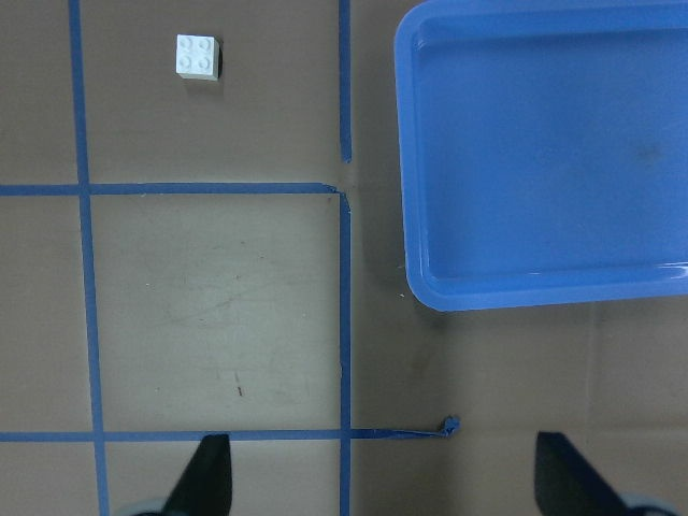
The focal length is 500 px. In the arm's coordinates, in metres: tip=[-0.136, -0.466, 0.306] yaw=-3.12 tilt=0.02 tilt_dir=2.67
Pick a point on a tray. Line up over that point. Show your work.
Tray: pixel (543, 115)
Where the gripper would land: (355, 283)
Gap right in the image ≈ 0.173 m
Gap up in the image ≈ 0.152 m
Image right, in the arm's axes = (cos(yaw), sin(yaw)) = (cos(-3.12), sin(-3.12)) = (-1.000, -0.022)
Image up, in the arm's axes = (-sin(yaw), cos(yaw)) = (0.022, -1.000)
Move = gap right × image right + gap up × image up = 0.173 × (-1.000, -0.022) + 0.152 × (0.022, -1.000) = (-0.170, -0.156) m
Target = tip + move = (-0.136, -0.466) + (-0.170, -0.156) = (-0.306, -0.622) m
Distance to move = √((-0.170)² + (-0.156)²) = 0.231 m
Lined up to begin with (within 0.02 m)? 0.231 ≥ 0.02, so no
